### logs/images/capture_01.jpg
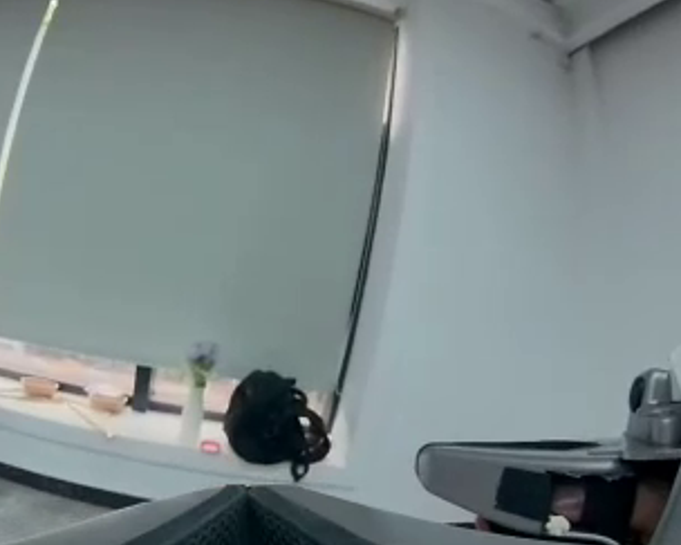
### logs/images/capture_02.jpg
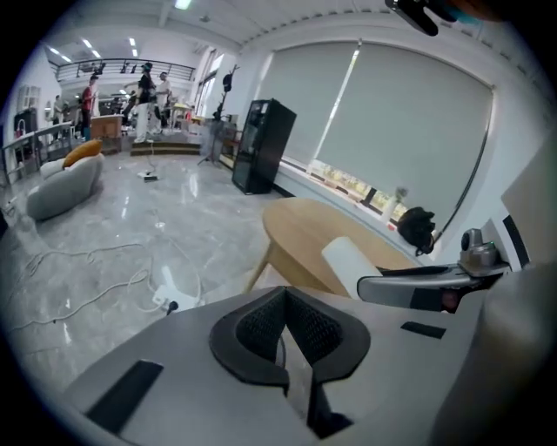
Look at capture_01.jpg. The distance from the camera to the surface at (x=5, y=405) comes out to 84 centimetres.
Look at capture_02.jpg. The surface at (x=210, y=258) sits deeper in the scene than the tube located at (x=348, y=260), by 52 centimetres.
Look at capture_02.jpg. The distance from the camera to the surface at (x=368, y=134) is 113 centimetres.
